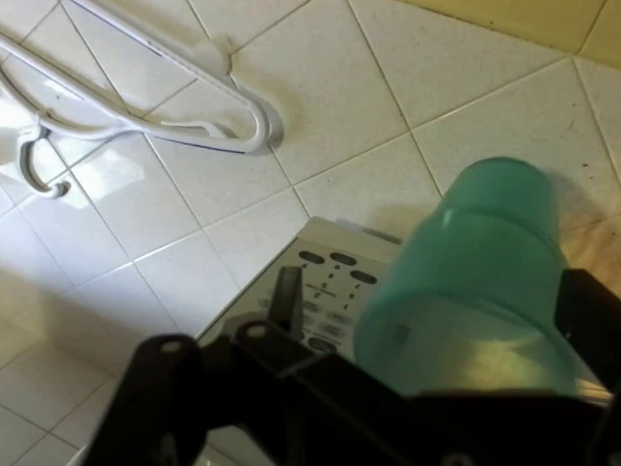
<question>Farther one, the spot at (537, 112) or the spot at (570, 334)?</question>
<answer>the spot at (537, 112)</answer>
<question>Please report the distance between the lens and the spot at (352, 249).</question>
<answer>about 33.5 cm</answer>
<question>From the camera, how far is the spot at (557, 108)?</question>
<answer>about 29.1 cm</answer>
